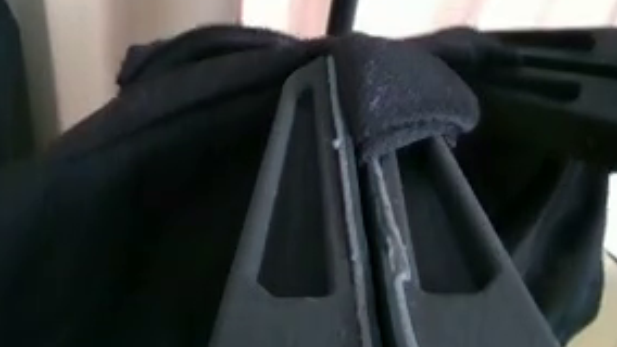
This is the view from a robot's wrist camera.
camera-nearest of the spot at pixel [94, 53] and the spot at pixel [605, 9]: The spot at pixel [94, 53]
lens-to-spot at pixel [29, 98] distance: 612 millimetres
distance from camera to the spot at pixel [613, 113]: 220 millimetres
the spot at pixel [605, 9] to the spot at pixel [83, 20] straight line: 774 millimetres
the spot at pixel [14, 33] depth estimate: 561 millimetres
the spot at pixel [231, 1] distance from the spot at pixel [613, 113]: 521 millimetres
